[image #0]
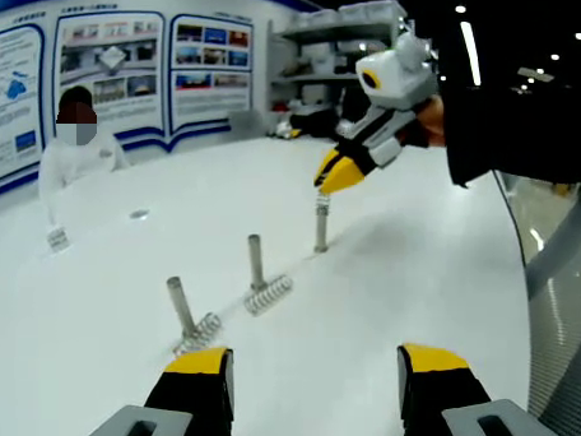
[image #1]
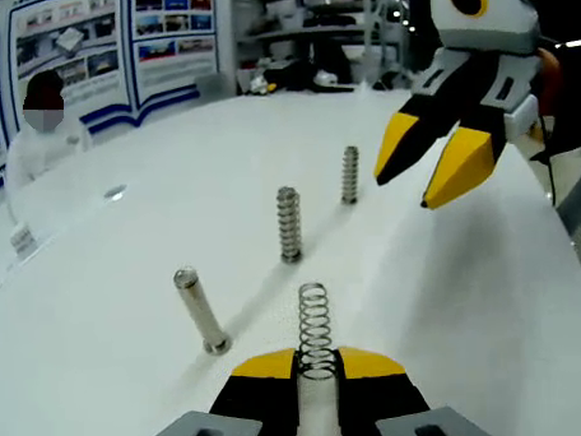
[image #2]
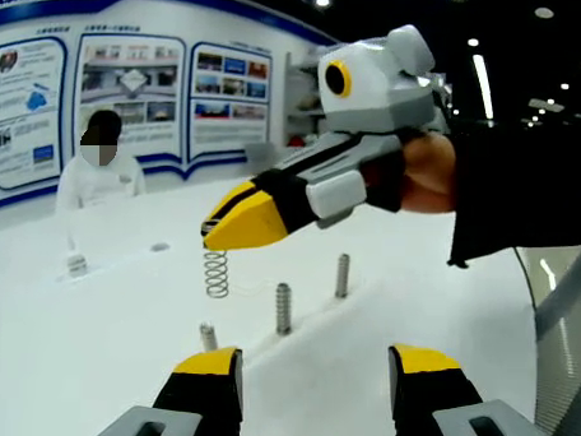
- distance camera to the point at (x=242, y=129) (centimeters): 258.0
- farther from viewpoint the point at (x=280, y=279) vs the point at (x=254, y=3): point at (x=254, y=3)
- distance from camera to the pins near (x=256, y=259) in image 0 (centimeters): 25.2
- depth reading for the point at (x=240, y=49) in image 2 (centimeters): 225.6
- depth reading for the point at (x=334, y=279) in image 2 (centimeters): 37.8
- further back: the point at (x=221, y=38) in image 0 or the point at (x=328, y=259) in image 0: point at (x=221, y=38) in image 0
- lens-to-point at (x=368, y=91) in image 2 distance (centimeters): 15.0
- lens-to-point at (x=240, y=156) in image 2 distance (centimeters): 263.2
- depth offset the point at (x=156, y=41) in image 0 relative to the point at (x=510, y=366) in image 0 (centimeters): 153.3
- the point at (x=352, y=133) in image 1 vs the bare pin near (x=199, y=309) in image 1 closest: bare pin near (x=199, y=309) in image 1
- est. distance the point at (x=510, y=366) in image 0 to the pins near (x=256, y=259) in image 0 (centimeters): 25.4
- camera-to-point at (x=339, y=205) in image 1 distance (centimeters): 26.9
